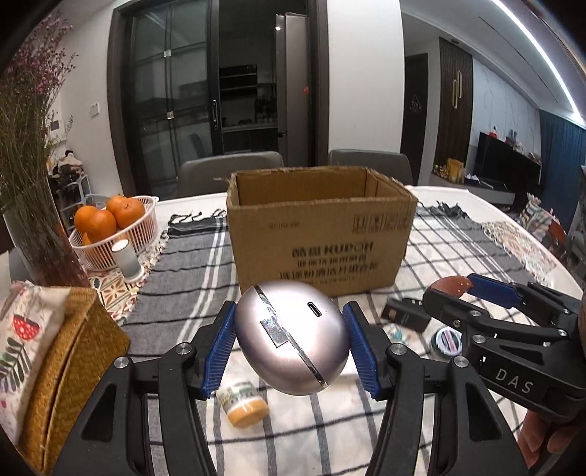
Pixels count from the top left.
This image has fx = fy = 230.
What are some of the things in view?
A cardboard box, a round silver object, a basket of oranges, chairs and a vase of dried flowers are in view.

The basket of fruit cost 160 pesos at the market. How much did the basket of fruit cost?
160 pesos

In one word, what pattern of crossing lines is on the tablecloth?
Checked

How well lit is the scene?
Brightly and evenly lit

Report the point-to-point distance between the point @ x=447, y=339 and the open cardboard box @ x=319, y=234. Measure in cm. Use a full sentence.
A string stretched from the point @ x=447, y=339 to the open cardboard box @ x=319, y=234 would measure 21.7 cm.

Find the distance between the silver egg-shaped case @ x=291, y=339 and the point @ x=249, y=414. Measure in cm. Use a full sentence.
The segment joining the silver egg-shaped case @ x=291, y=339 and the point @ x=249, y=414 has a length of 13.1 cm.

